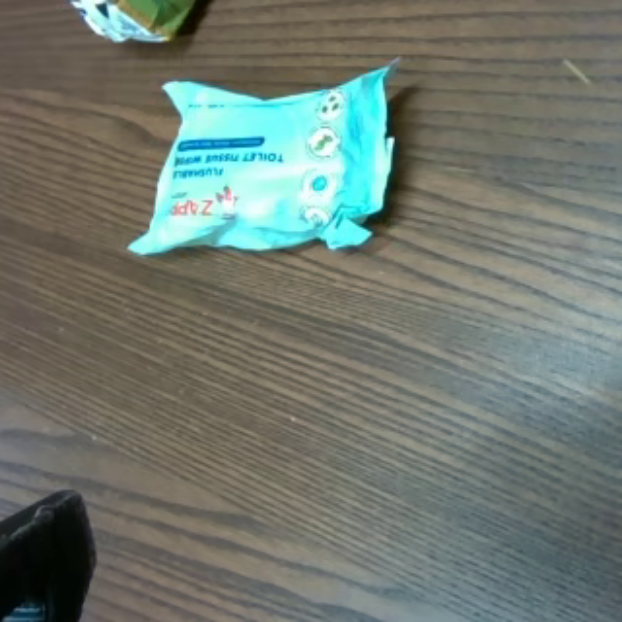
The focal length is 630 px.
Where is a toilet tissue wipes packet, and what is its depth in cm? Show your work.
Location: (275, 173)
Edges: (259, 100), (264, 249)
Size in pixels = √((264 − 259)² + (249 − 100)²) = 149 px
True size ≈ 6.3 cm
Depth = focal length × true size / size in pixels = 630 × 6.3 / 149 = 26.6 cm
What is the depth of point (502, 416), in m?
0.237
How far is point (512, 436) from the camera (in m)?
0.235
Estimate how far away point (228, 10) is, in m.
0.306
